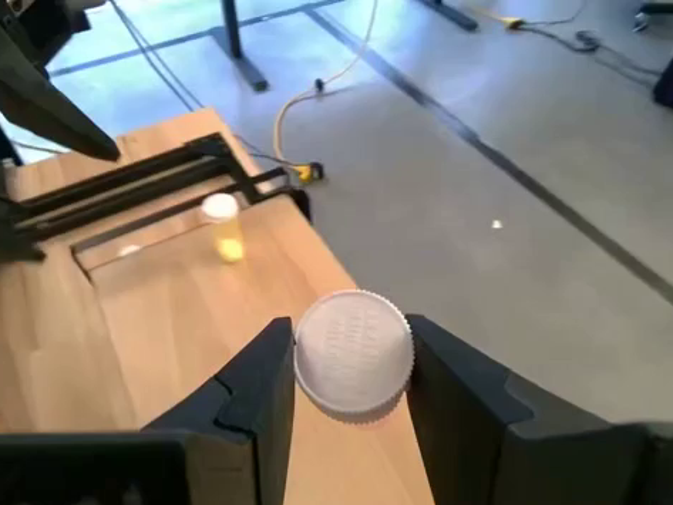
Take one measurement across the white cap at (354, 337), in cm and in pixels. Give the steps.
Actual size ≈ 2.7 cm
Edge pixels: (354, 290), (354, 423)
Apparent size = 423 − 290 = 133 px
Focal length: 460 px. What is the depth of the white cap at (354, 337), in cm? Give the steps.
Depth = focal length × actual size ÷ apparent size = 460 × 2.7 ÷ 133 = 9.3 cm
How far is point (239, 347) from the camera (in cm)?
35.3
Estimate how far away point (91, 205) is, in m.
0.656
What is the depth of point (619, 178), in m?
1.899
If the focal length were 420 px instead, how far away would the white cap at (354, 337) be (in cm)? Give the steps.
Depth = focal length × actual size ÷ apparent size = 420 × 2.7 ÷ 133 = 8.5 cm
